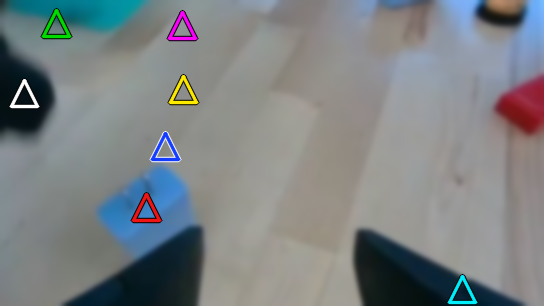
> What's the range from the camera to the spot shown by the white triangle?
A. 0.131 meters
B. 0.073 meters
A
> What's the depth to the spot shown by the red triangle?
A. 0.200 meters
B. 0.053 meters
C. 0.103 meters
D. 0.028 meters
A
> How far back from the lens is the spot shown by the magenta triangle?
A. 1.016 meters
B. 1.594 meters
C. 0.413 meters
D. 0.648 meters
C
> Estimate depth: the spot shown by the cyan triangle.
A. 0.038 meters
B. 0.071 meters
B
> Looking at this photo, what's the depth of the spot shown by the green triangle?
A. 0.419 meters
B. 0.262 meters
A
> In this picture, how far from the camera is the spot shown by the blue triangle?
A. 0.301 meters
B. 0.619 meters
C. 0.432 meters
A
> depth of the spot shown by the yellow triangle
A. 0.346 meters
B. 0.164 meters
A
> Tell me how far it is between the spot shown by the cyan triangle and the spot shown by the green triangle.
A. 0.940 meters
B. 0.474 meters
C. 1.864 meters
B
